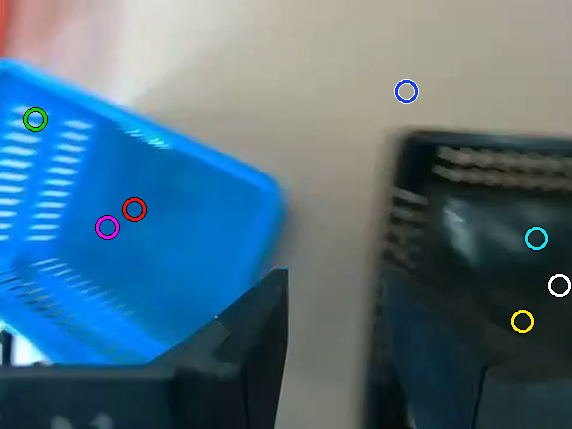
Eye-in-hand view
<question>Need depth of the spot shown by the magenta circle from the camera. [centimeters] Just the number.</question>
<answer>24.3</answer>
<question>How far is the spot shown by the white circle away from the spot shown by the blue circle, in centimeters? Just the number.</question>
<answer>12.2</answer>
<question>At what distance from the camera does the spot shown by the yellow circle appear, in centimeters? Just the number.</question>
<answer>18.5</answer>
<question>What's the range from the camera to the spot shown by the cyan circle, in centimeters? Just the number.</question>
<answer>18.3</answer>
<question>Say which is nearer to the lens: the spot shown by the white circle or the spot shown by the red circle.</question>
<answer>spot shown by the white circle</answer>
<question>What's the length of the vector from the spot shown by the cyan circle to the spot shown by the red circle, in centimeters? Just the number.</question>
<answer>22.3</answer>
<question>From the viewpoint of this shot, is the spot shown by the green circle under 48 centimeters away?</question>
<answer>yes</answer>
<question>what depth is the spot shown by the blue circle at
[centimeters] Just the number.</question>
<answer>19.8</answer>
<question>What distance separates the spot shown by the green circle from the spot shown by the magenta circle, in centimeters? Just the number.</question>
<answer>7.1</answer>
